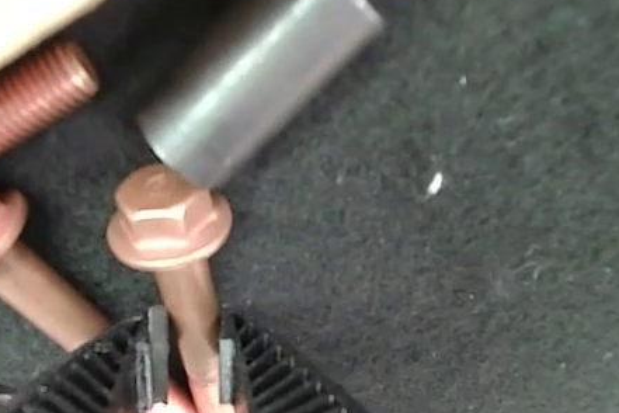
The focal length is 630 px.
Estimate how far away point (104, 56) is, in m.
0.096
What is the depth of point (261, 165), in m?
0.105
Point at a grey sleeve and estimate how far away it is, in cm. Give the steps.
Position in the image: (258, 66)
Edges: (213, 28), (296, 112)
Span in pixels = √((296 - 213)² + (112 - 28)²) = 118 px
Physical span ≈ 1.7 cm
Distance = focal length × physical span / span in pixels = 630 × 1.7 / 118 = 9.1 cm
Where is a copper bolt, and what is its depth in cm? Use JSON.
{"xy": [174, 228], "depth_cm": 9.9}
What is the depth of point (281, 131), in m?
0.101
